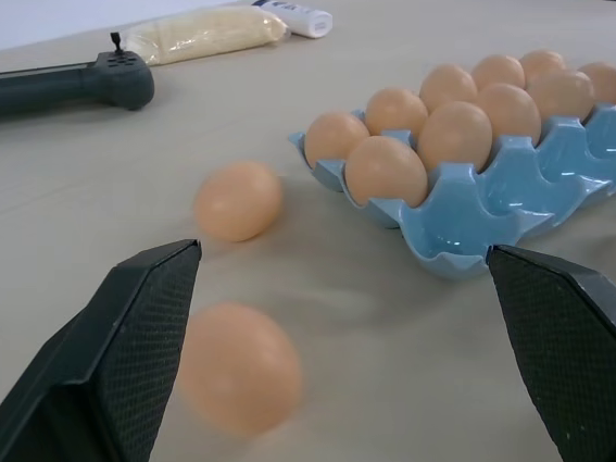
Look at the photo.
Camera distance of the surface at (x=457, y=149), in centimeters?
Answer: 22.3 cm
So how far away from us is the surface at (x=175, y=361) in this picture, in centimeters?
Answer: 8.7 cm
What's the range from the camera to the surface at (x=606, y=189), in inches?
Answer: 8.8 in
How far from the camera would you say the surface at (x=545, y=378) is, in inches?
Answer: 3.0 in
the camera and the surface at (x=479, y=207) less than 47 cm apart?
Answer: Yep
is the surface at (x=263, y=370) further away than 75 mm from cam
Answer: Yep
